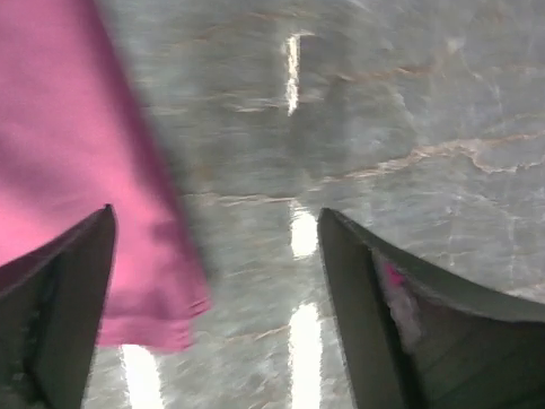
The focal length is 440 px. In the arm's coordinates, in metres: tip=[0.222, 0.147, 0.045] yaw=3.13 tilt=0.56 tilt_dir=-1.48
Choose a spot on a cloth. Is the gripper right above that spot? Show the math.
Cloth: at (5, 131)
Going straight down, the gripper lands at: (222, 182)
Offset right in the picture ≈ -0.089 m
Offset up in the picture ≈ 0.022 m
Picture right, in the arm's axes = (cos(yaw), sin(yaw)) = (cos(3.13), sin(3.13)) = (-1.000, 0.012)
Picture up, in the arm's axes = (-sin(yaw), cos(yaw)) = (-0.012, -1.000)
Move = offset right × picture right + offset up × picture up = -0.089 × (-1.000, 0.012) + 0.022 × (-0.012, -1.000) = (0.089, -0.023) m
New position = tip + move = (0.222, 0.147) + (0.089, -0.023) = (0.311, 0.124) m
Distance to move = √(0.089² + (-0.023)²) = 0.092 m
Lined up (within 0.02 m)? 0.092 ≥ 0.02, so no
